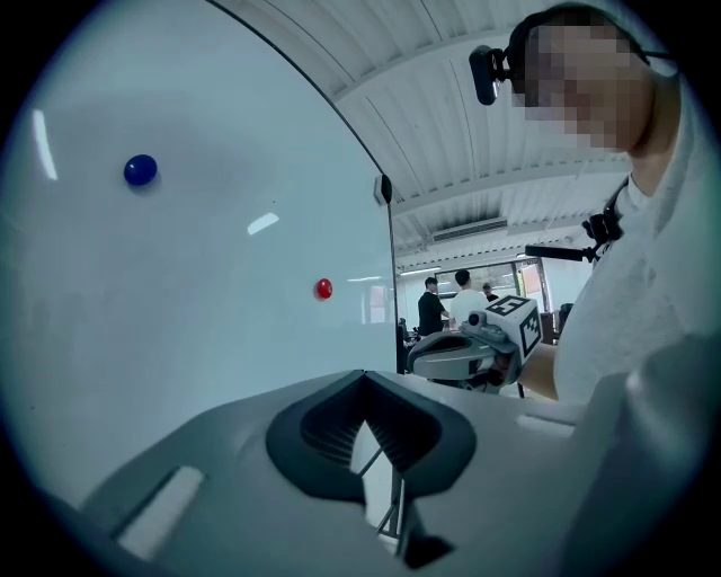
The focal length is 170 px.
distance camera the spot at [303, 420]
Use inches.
2.0 inches or so.

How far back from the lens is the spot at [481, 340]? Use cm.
Roughly 18.9 centimeters from the viewpoint.

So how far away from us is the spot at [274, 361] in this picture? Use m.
Roughly 0.183 meters from the viewpoint.

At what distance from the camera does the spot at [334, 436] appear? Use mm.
Its depth is about 67 millimeters.

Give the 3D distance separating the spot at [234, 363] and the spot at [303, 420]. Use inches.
The distance is about 6.1 inches.

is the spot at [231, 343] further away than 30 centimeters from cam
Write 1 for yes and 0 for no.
0

